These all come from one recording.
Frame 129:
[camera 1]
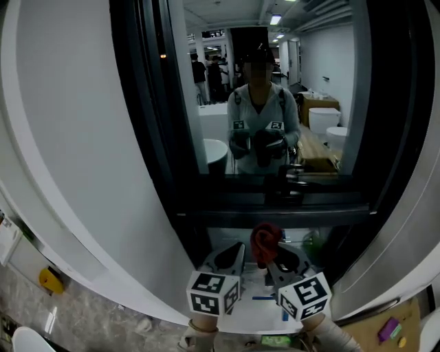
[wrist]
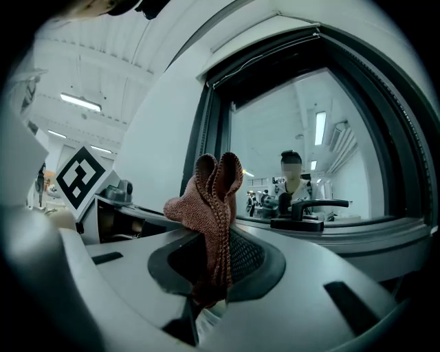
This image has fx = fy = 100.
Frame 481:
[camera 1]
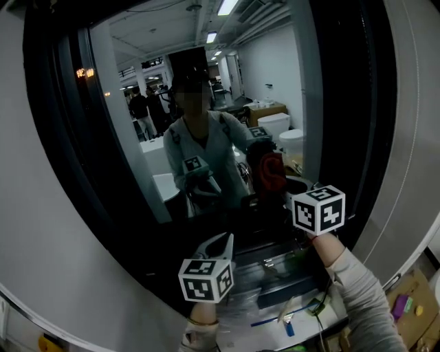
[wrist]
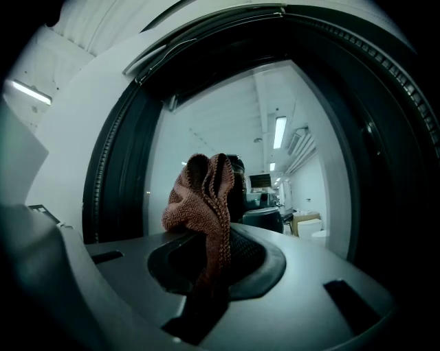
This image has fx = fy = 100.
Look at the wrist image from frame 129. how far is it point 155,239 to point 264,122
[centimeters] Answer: approx. 262.9cm
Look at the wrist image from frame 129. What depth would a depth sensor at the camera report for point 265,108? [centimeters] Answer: approx. 178.2cm
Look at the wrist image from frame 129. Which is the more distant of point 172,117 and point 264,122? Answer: point 264,122
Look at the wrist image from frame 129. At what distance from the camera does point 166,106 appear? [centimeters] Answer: approx. 36.1cm
